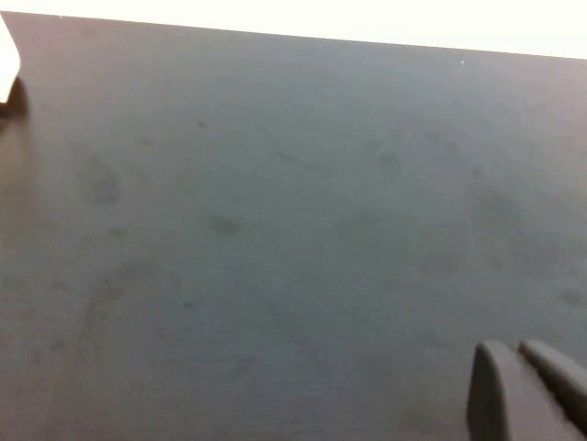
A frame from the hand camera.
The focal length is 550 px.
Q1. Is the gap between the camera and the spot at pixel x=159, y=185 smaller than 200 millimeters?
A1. nope

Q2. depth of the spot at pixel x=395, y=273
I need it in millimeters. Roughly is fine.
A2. 298

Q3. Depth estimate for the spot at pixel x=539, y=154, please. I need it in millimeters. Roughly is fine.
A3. 414

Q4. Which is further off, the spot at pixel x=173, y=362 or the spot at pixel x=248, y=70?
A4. spot at pixel x=248, y=70

